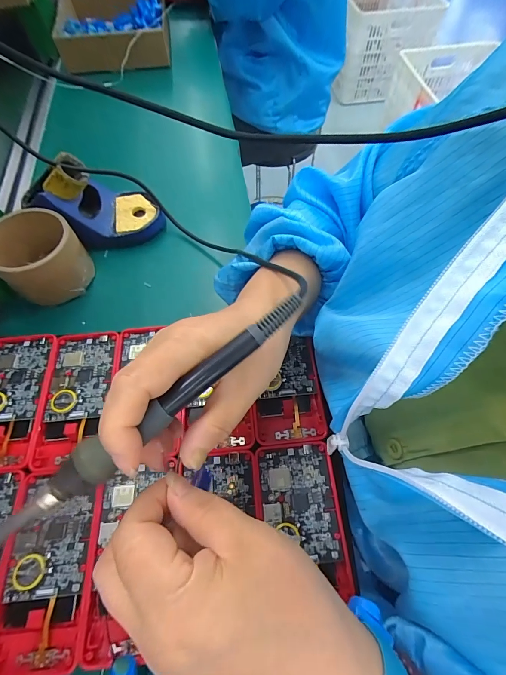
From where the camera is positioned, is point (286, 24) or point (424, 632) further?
point (286, 24)

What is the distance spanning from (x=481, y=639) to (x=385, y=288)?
185mm

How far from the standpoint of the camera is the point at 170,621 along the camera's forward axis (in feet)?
0.410

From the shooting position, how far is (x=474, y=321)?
13.5 cm

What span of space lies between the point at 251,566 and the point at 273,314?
113mm

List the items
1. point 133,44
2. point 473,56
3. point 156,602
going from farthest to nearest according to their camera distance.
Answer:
point 473,56
point 133,44
point 156,602

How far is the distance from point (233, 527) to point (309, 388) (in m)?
0.160

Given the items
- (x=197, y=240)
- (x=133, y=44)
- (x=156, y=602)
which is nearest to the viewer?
(x=156, y=602)

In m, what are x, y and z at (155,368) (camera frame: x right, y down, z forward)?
(-0.046, 0.015, 0.153)

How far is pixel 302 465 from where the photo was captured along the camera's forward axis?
0.269m

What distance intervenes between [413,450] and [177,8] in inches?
37.49

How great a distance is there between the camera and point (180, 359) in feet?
0.533

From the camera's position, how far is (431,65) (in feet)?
4.471

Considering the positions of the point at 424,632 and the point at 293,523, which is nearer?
the point at 424,632

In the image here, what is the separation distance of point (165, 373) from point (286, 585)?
0.104 meters

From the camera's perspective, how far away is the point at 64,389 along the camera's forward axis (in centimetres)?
29.7

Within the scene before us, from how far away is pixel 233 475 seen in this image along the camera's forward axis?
0.266 meters

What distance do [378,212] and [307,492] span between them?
0.710 feet

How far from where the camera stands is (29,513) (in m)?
0.257

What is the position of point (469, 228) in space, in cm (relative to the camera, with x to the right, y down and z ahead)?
(12.9, -6.5, 18.7)

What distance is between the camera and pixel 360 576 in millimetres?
267

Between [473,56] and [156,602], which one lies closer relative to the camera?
[156,602]

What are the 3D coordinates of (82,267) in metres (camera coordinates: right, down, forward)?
(-0.188, -0.078, 0.354)
